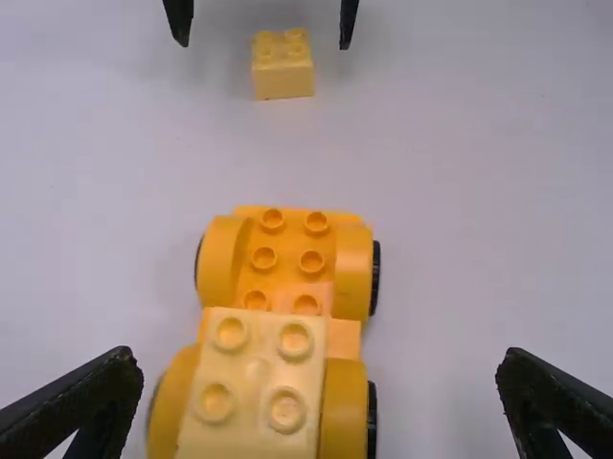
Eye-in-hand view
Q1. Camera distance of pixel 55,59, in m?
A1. 0.230

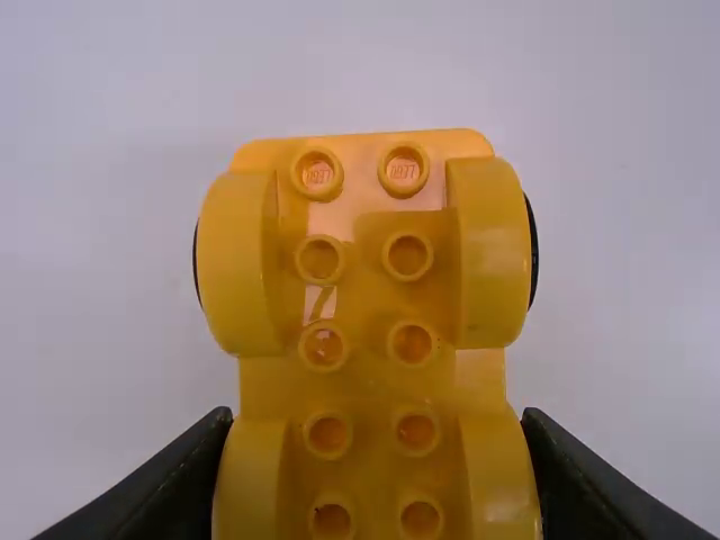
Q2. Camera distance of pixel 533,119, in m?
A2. 0.153

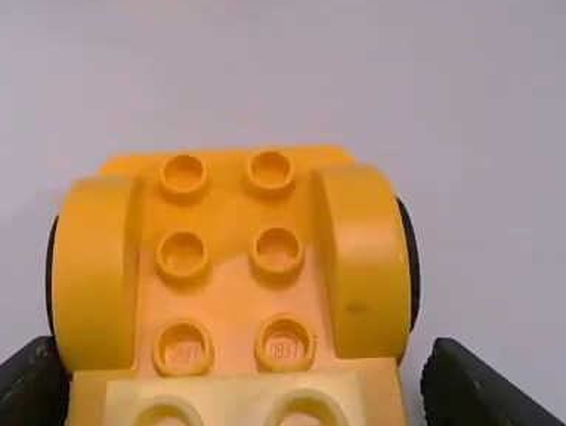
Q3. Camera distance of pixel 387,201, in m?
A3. 0.095

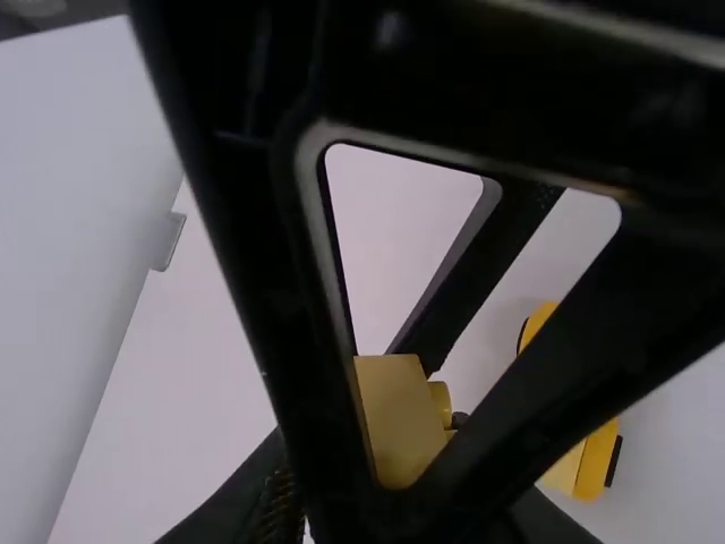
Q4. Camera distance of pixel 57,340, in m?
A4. 0.431

